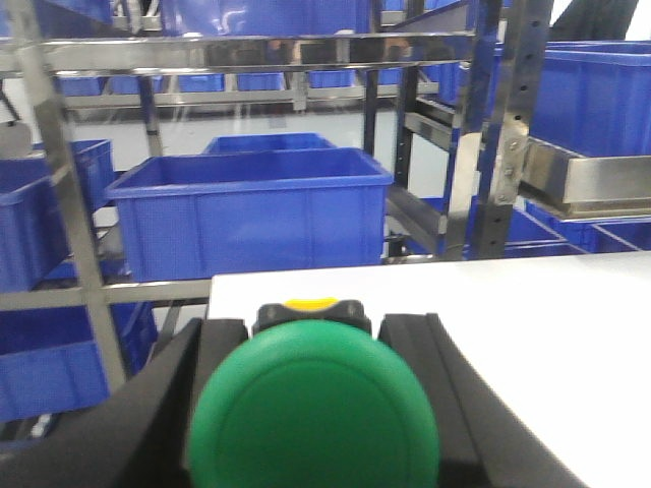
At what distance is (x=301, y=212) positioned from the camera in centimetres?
84.5

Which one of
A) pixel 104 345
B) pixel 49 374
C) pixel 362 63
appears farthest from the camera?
pixel 49 374

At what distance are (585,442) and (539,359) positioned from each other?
0.12 meters

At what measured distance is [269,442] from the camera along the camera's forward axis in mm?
76

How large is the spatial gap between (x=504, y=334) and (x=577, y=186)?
26.9cm

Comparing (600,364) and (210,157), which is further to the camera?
(210,157)

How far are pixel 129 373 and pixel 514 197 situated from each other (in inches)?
31.34

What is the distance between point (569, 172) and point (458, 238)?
0.22 meters

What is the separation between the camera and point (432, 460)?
74mm

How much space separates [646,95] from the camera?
731 mm

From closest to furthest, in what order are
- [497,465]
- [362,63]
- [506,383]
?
1. [497,465]
2. [506,383]
3. [362,63]

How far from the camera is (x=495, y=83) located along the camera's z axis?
878 mm

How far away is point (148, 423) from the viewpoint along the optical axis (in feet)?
0.25

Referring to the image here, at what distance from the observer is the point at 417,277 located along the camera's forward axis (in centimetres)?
78.9

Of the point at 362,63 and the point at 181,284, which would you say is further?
the point at 181,284

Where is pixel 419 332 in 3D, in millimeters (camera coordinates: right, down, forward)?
(23, 24, 109)

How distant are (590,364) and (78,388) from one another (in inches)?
40.95

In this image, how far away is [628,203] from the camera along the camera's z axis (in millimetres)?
790

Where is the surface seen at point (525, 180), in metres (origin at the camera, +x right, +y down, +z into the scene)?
(0.372, -0.072, 0.883)

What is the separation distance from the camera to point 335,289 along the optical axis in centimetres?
76.0

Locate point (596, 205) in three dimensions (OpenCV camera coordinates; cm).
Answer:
(44.5, -2.5, 79.3)

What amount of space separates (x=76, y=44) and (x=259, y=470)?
2.459 feet
